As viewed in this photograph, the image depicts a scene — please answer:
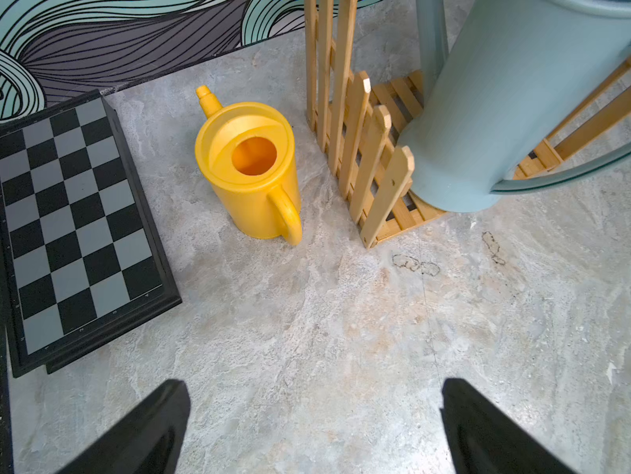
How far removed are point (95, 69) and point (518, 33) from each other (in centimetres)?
55.9

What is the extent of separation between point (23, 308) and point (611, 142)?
0.78 m

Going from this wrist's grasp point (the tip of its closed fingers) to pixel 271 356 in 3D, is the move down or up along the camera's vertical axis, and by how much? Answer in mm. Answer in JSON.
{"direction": "down", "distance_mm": 75}

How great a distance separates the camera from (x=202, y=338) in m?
0.31

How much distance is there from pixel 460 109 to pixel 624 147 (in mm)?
115

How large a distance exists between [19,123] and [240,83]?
1.002ft

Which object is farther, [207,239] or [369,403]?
[207,239]

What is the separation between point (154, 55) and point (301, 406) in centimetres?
54.1

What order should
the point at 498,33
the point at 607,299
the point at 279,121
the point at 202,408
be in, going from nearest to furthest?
1. the point at 498,33
2. the point at 279,121
3. the point at 202,408
4. the point at 607,299

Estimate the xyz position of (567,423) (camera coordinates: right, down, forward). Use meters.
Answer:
(0.267, 0.185, 0.279)

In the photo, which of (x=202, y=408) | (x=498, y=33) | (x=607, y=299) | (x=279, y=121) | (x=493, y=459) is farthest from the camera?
(x=607, y=299)

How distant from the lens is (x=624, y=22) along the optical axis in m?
0.16

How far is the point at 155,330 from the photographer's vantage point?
30.9 cm

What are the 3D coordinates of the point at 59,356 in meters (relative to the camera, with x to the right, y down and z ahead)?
(-0.262, 0.115, 0.268)

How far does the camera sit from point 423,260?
33.7 centimetres

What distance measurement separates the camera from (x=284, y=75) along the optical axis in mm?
438

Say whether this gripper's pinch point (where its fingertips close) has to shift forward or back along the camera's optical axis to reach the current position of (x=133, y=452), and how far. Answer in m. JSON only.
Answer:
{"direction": "back", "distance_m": 0.028}

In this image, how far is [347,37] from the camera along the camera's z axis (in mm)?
208

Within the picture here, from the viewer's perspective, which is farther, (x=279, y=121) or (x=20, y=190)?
(x=20, y=190)

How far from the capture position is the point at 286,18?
18.85 inches

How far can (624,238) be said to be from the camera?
1.136ft

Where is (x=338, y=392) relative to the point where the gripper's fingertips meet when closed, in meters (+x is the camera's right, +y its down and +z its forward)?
(0.026, 0.107, 0.195)

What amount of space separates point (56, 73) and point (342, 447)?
2.062 ft

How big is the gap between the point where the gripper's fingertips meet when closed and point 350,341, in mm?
224

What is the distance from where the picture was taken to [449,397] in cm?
8.9

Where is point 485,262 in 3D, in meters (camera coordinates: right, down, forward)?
(0.214, 0.031, 0.336)

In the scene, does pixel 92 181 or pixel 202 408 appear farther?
pixel 92 181
